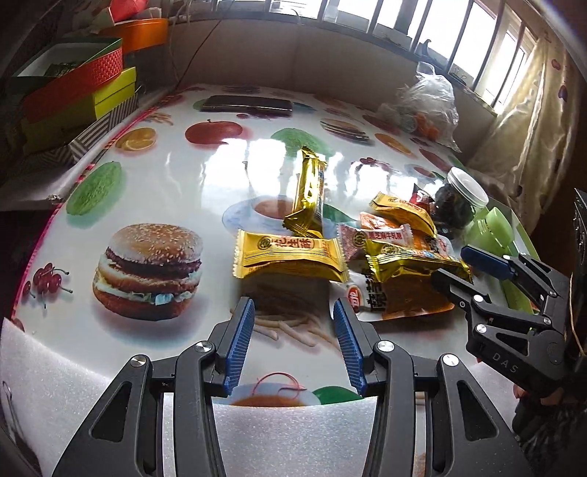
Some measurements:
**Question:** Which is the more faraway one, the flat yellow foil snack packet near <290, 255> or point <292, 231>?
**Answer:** The more distant is point <292, 231>.

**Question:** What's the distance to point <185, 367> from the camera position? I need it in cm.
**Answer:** Around 6 cm.

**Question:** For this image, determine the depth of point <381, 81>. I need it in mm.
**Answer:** Looks like 489 mm.

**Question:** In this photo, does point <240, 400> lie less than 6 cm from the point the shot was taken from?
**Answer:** No

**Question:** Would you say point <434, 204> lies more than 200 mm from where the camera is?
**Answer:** Yes

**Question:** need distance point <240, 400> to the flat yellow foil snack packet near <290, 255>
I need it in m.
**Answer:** Just about 0.10 m.

